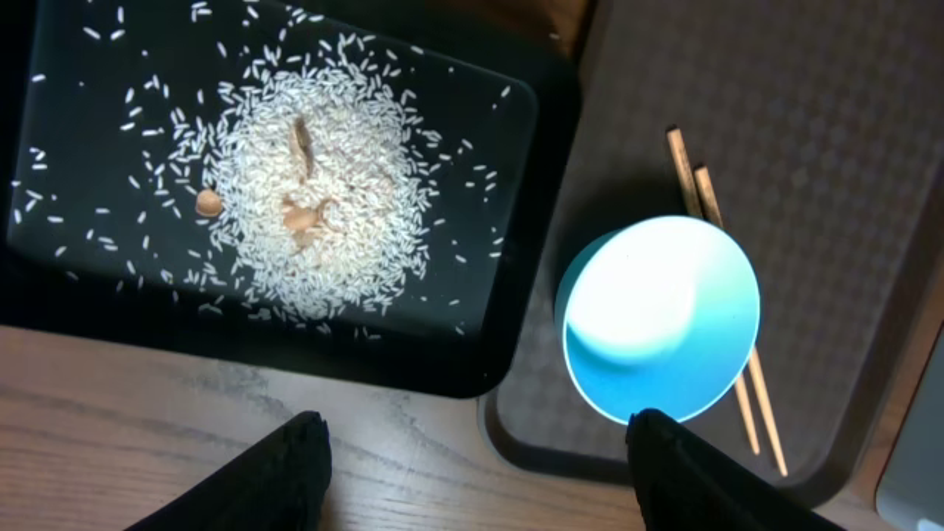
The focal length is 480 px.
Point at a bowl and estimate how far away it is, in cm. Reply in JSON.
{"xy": [657, 304], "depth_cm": 30.8}
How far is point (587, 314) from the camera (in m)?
0.301
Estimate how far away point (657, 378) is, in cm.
30.4
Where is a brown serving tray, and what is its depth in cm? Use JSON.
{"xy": [798, 86], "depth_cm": 30.9}
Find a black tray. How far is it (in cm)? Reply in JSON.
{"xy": [431, 360], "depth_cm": 28.6}
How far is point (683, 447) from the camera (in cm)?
7.4
